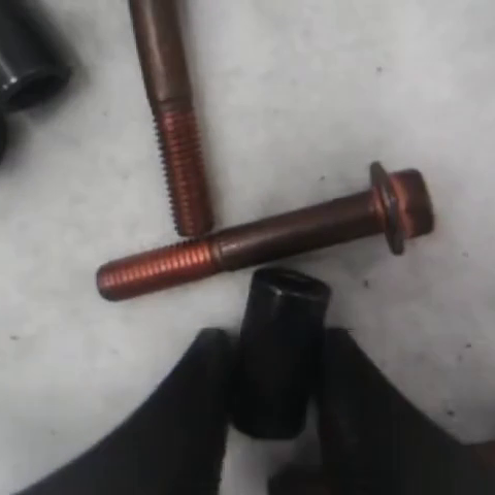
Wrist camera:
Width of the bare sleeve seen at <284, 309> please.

2 centimetres

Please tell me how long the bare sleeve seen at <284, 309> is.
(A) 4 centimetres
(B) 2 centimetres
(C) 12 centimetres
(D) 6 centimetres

(A) 4 centimetres

